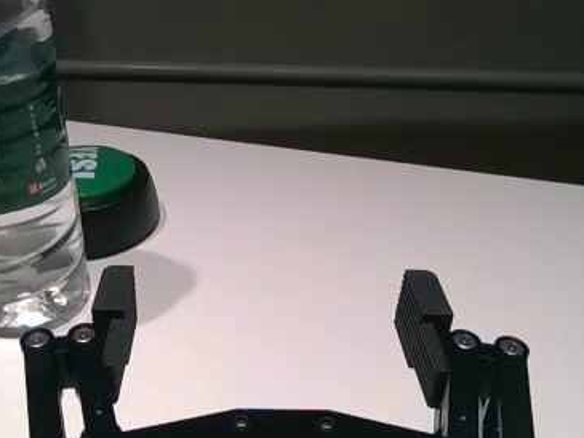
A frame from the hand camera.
Could you estimate how far pixel column 287, row 427 is from the camera?
A: 23.3 cm B: 11.2 cm
B
By what amount is pixel column 85, row 293 deeper than pixel column 442, row 350?
A: 7.2 cm B: 14.6 cm C: 29.6 cm
B
Estimate, in the real 3D scene, the distance from pixel column 442, row 350 to pixel column 85, row 293.
A: 34.1 cm B: 58.7 cm C: 19.8 cm D: 11.5 cm
C
How far does pixel column 492, row 183 lie from the point of view of this shot?
A: 42.6 cm B: 11.0 cm C: 27.1 cm D: 17.3 cm
A
How far off is pixel column 285, row 208 from whoever took this picture?
A: 61.9 cm B: 160.9 cm C: 38.4 cm D: 99.8 cm
C
Using depth, how far is pixel column 492, row 183 from pixel column 207, row 162?
A: 10.2 cm B: 35.0 cm C: 18.9 cm
C
Depth reading at pixel column 207, row 162?
A: 29.8 cm B: 43.1 cm
B
